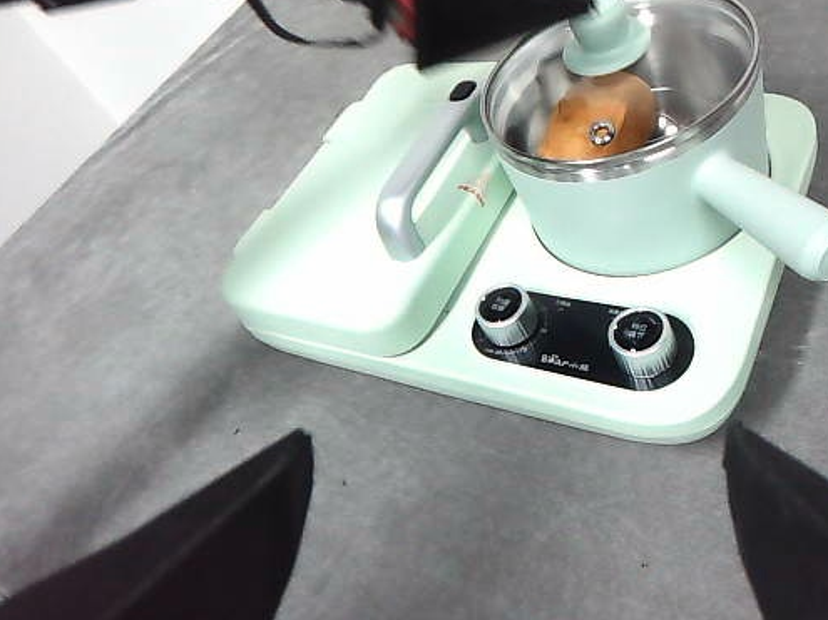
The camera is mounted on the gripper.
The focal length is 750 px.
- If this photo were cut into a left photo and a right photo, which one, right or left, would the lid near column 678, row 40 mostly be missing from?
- left
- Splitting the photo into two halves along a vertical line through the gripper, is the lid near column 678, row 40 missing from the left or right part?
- left
